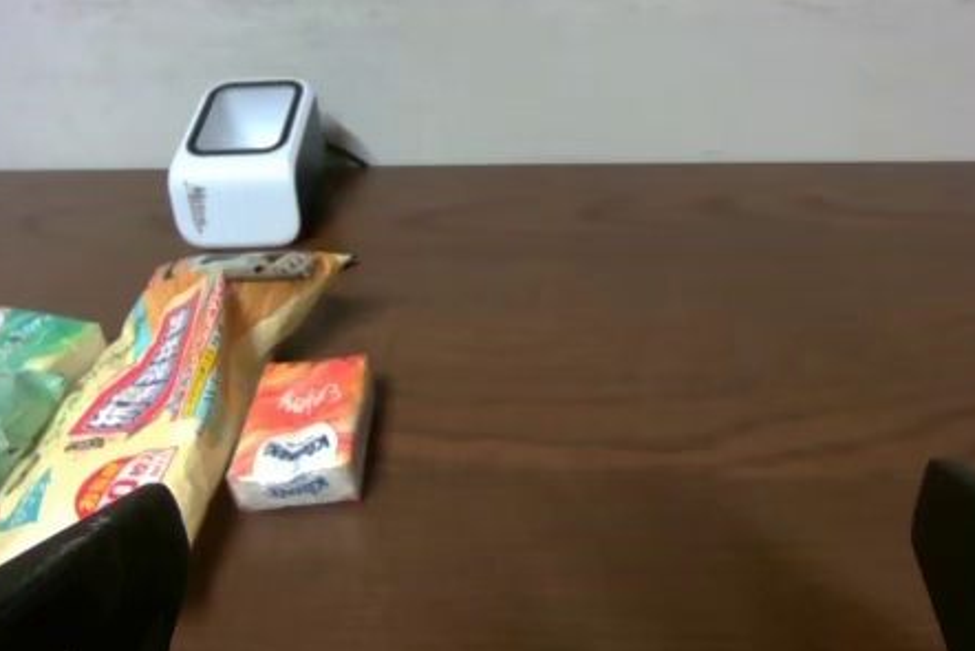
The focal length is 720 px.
Operator: Which sits closer to the camera, the white barcode scanner or the yellow snack bag, in this frame? Reply in plain English.
Robot: The yellow snack bag is the nearer one.
Operator: Not the length, the width: how wide is the small orange box (inches)? Reply in plain English.
Robot: Something like 2.1 inches.
Operator: Taking depth into account, what's the distance between the white barcode scanner at (243, 171) and the small orange box at (298, 462) (inches)? Reply in plain English.
Robot: It's about 10.0 inches.
Operator: what depth is the small orange box at
Answer in inches. Reply in plain English.
Robot: 11.4 inches from the camera.
